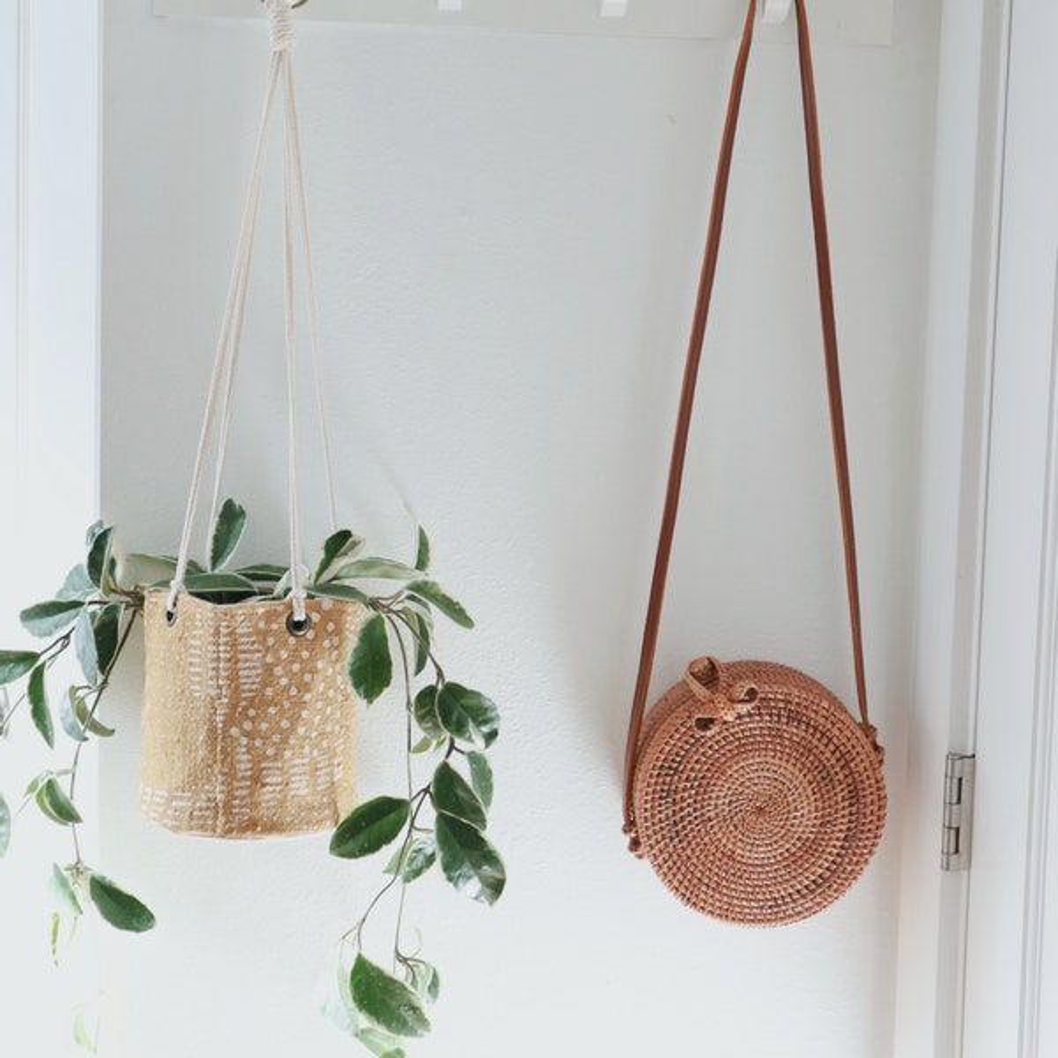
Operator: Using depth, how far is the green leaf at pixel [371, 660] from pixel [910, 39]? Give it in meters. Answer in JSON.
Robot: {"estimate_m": 0.67}
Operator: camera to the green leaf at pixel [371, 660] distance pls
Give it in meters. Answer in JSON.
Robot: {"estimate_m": 1.26}
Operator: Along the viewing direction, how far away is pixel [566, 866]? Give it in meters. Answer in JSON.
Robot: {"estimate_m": 1.44}
